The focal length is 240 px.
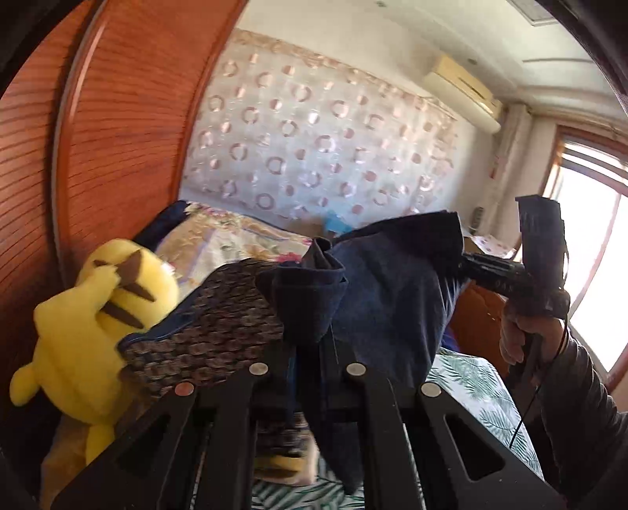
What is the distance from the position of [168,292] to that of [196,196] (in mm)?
1658

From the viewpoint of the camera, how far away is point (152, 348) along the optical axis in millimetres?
163

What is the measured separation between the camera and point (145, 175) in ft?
2.100

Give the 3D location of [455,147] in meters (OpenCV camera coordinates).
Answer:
(1.336, -1.048, 1.704)

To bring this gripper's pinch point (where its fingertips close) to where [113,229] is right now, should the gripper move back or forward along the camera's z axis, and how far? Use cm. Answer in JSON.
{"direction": "forward", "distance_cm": 41.3}

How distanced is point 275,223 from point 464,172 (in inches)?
72.00

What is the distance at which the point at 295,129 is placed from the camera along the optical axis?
1.637 metres

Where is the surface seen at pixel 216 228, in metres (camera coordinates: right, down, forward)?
(-0.405, -0.159, 1.021)

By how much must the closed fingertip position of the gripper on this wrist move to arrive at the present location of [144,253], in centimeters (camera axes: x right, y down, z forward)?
(-31.6, -5.4, 26.3)

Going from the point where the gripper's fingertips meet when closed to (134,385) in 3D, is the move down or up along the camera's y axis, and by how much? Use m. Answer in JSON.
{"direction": "down", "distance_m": 0.066}

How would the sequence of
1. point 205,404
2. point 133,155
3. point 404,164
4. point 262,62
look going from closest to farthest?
1. point 205,404
2. point 133,155
3. point 262,62
4. point 404,164

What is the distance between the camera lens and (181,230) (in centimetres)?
84.4

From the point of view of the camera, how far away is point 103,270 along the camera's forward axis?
0.286 m

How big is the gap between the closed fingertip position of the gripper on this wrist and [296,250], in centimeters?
106.5

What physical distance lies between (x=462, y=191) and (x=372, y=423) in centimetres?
248.5

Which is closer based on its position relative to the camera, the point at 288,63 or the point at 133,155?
the point at 133,155

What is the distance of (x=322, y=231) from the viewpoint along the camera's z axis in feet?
6.449

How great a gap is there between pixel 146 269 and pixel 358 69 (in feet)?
6.420

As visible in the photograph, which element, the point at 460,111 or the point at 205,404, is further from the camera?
the point at 460,111

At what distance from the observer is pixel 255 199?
6.177ft

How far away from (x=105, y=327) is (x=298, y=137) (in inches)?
69.92

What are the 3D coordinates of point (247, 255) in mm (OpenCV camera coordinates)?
(-248, -32, 992)

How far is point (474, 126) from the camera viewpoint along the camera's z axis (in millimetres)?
1588

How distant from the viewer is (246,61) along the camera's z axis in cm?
131.3

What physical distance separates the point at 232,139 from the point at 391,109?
1287mm

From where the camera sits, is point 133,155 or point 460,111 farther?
point 460,111

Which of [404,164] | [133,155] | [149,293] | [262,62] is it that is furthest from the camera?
[404,164]
